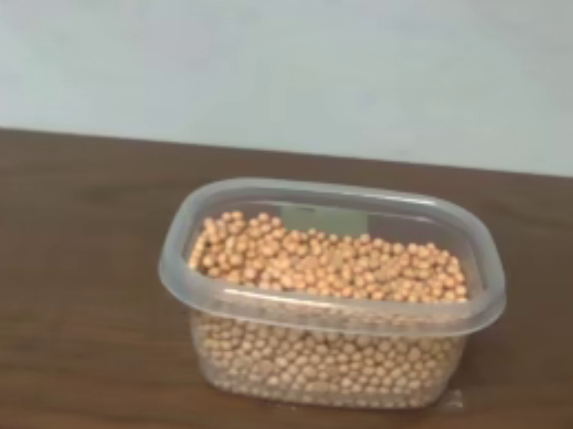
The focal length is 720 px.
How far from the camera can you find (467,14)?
22.20 inches

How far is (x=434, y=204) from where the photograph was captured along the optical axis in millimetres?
388

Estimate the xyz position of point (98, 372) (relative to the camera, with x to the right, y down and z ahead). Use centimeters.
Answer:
(-9.2, 7.9, 36.0)

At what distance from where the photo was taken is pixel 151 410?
33.8 cm

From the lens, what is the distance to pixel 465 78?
587 mm

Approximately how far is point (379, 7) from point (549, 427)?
351mm

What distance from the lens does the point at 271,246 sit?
0.372 m

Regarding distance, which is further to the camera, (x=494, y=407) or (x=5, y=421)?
(x=494, y=407)

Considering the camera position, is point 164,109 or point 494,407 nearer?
point 494,407

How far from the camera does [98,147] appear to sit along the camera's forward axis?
0.604 meters

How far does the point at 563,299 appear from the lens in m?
0.444

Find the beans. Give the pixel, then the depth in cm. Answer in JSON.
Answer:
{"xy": [337, 257], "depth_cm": 37.4}

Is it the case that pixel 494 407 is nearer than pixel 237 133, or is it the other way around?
pixel 494 407

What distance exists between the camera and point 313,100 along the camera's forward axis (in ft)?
1.963

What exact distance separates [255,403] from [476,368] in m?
0.123

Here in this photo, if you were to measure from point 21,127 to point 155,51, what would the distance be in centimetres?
13.2

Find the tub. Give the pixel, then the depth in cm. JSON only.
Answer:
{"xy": [180, 275], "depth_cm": 31.5}

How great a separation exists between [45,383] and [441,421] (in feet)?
0.631

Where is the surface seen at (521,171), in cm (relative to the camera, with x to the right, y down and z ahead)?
(20.7, -3.8, 62.3)
